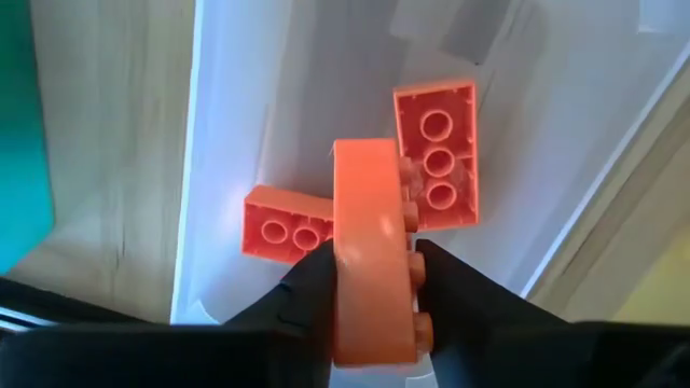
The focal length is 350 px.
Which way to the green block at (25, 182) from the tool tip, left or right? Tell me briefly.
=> In this image, the green block at (25, 182) sits on the gripper's left.
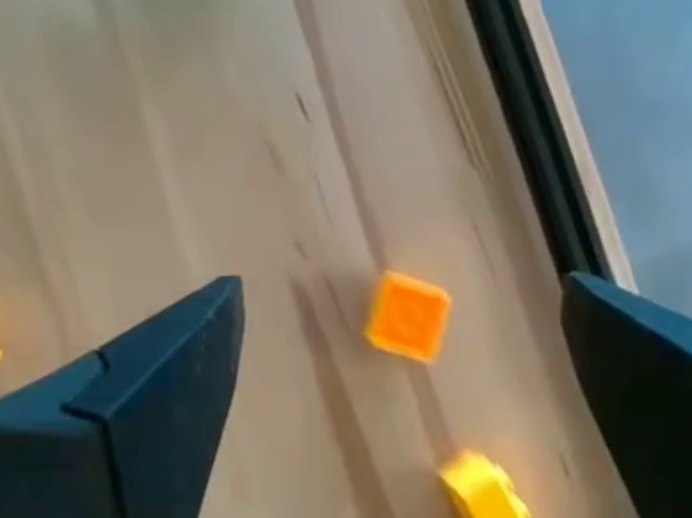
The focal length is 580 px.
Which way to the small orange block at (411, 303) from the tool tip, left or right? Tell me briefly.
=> In this image, the small orange block at (411, 303) sits on the gripper's right.
